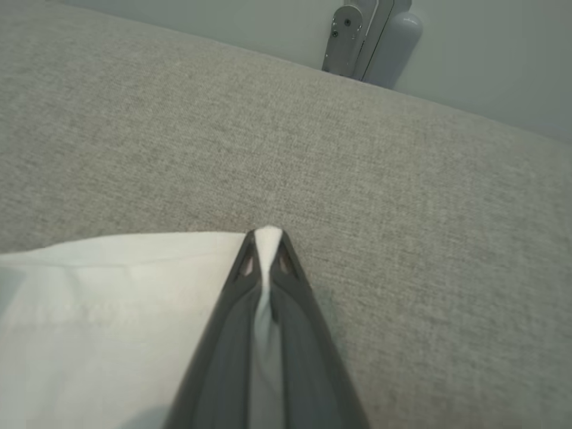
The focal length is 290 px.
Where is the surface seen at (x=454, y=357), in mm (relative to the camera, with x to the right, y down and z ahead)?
(52, 44, 95)

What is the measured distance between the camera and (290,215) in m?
0.106

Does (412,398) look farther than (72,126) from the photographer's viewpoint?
No

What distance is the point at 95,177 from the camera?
0.100 m

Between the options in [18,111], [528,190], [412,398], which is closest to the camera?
[412,398]

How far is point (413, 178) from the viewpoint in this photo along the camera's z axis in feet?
0.409

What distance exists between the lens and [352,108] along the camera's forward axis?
14.1 cm

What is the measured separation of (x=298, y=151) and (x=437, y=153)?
63 mm

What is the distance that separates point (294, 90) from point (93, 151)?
93mm

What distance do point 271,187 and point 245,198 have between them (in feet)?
0.036

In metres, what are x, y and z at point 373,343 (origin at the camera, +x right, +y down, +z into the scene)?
(0.026, 0.039, 0.092)

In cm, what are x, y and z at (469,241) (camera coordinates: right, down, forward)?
(6.7, 1.0, 11.5)

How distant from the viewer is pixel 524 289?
4.31 inches

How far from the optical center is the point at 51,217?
0.090 meters

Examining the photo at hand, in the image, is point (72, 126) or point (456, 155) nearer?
point (72, 126)

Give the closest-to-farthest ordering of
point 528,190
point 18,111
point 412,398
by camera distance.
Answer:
point 412,398, point 18,111, point 528,190

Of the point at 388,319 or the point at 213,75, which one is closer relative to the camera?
the point at 388,319

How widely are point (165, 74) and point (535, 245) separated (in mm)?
171

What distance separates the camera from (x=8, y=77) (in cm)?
11.6

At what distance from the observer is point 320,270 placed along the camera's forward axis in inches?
3.88

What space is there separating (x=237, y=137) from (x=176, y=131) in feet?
0.084

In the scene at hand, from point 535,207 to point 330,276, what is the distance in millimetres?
97

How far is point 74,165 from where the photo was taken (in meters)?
0.101
